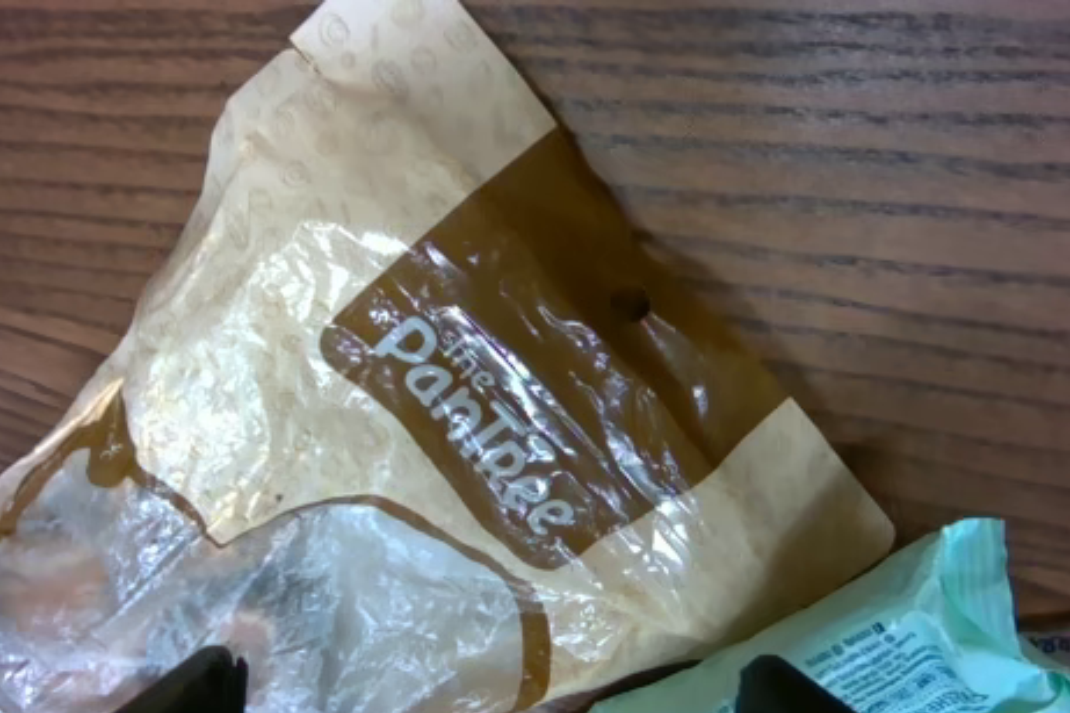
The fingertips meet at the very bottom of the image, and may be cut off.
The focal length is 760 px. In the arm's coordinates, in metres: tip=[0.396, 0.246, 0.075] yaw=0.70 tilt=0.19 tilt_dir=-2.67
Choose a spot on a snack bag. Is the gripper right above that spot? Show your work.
Snack bag: pixel (428, 467)
Going straight down, the gripper lands at: (567, 478)
Error right in the picture ≈ -0.028 m
Error up in the picture ≈ 0.000 m
Picture right, in the arm's axes = (cos(yaw), sin(yaw)) = (cos(0.70), sin(0.70)) = (0.765, 0.644)
Picture up, in the arm's axes = (-sin(yaw), cos(yaw)) = (-0.644, 0.765)
Move = error right * picture right + error up * picture up = -0.028 * (0.765, 0.644) + 0.000 * (-0.644, 0.765) = (-0.021, -0.018) m
New position = tip + move = (0.396, 0.246) + (-0.021, -0.018) = (0.375, 0.228) m
Length of the move = sqrt((-0.021)^2 + (-0.018)^2) = 0.028 m
Lined up (within 0.02 m)? 0.028 >= 0.02, so no
